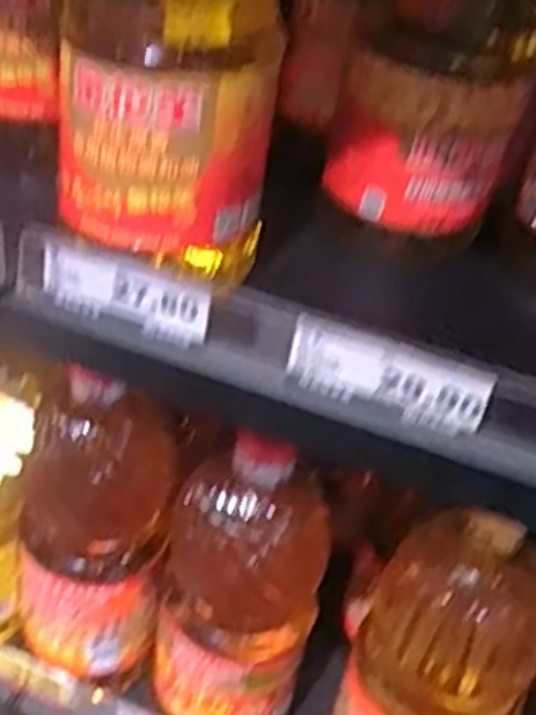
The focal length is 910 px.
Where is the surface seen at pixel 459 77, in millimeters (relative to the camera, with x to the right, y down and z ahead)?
(98, -145, 471)

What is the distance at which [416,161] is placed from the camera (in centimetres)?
50.0

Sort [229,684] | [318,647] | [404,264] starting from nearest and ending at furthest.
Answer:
1. [404,264]
2. [229,684]
3. [318,647]

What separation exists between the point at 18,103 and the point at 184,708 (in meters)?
0.425

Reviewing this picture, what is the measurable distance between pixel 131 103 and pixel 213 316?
0.362 ft

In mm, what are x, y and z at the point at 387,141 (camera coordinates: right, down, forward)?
(65, -119, 499)

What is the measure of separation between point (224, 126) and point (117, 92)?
0.171 feet

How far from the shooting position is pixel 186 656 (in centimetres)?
63.5

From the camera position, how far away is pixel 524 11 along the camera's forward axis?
0.476 m

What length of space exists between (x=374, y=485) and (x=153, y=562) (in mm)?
206

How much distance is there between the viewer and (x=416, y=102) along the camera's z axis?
1.570 ft

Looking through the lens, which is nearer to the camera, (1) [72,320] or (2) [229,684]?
(1) [72,320]

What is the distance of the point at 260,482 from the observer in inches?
21.95

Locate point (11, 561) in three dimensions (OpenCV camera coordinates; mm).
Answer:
(-189, 149, 674)

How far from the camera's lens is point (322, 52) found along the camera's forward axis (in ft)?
1.909

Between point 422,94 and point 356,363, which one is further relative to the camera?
point 422,94

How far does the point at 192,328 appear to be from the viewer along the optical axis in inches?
17.80

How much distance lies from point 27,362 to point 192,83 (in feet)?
0.809

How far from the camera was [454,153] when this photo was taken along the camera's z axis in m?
0.495

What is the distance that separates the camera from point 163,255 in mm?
463

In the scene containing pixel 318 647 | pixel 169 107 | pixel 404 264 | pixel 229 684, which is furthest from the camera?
pixel 318 647

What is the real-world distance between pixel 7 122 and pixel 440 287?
0.287m
